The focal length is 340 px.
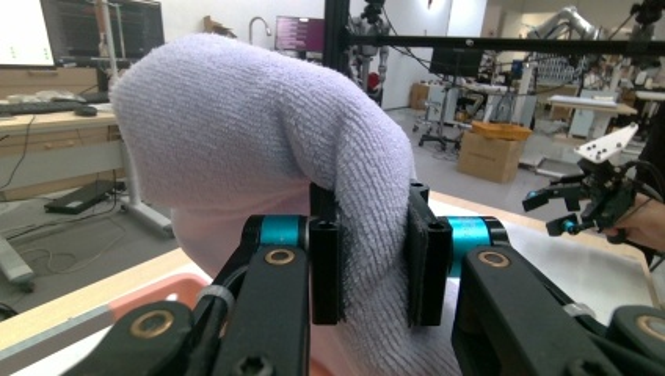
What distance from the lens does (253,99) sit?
0.090 metres

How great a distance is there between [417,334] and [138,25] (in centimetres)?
195.2

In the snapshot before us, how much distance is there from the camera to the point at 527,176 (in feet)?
9.906

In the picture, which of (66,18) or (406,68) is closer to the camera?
(66,18)

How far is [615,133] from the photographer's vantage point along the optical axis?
485 mm

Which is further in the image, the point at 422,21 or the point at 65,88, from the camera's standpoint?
the point at 422,21

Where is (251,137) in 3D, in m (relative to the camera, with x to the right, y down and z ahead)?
(-0.022, -0.014, 0.091)

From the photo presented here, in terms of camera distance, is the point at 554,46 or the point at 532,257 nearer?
the point at 532,257

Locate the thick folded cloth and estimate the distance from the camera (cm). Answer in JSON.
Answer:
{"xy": [258, 157], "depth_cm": 9.2}

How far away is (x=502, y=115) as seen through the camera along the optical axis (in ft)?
11.478

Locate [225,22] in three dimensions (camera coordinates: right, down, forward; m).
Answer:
(-0.995, -1.528, 3.125)

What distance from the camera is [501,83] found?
411.8 centimetres

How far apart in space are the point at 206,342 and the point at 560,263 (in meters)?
0.590

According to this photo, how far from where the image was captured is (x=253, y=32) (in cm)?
335.3

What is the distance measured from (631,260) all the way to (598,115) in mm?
3244

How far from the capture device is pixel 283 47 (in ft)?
11.704

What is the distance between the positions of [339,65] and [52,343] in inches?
57.46

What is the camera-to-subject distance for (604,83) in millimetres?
3992
